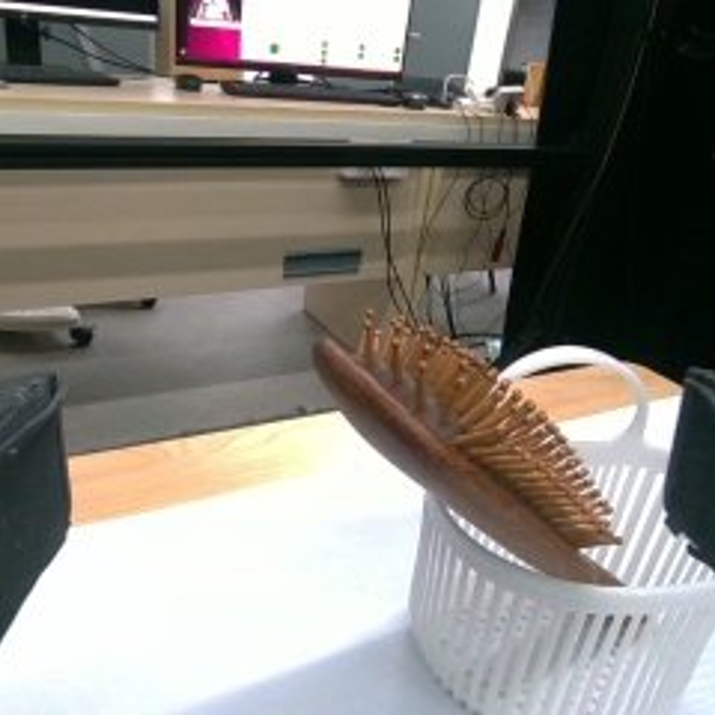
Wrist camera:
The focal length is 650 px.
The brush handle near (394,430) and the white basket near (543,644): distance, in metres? 0.13 m
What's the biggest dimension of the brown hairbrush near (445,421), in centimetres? 11 cm
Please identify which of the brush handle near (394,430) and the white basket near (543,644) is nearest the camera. The brush handle
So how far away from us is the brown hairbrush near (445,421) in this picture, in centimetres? 19 cm
